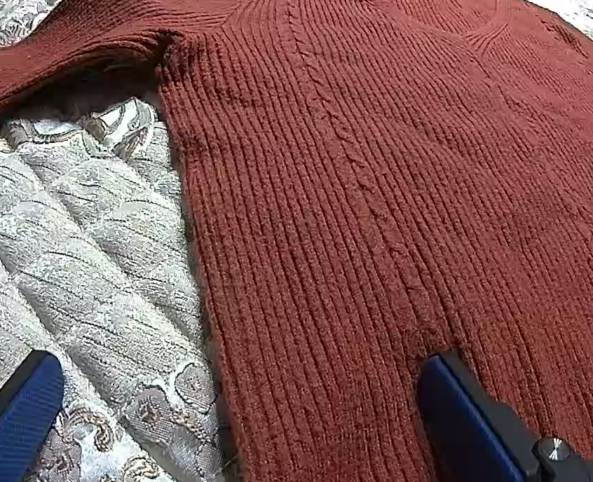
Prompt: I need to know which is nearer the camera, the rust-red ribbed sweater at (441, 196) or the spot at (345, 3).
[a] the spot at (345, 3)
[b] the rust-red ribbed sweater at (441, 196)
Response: [b]

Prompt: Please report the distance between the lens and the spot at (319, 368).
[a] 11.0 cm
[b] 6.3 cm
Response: [a]

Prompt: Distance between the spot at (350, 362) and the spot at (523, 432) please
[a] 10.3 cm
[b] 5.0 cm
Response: [b]

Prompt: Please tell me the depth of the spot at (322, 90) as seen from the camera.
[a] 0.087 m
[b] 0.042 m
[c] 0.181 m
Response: [c]

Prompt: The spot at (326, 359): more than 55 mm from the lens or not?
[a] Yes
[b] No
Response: [a]

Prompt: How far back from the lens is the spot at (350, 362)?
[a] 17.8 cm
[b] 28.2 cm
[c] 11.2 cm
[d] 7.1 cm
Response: [c]

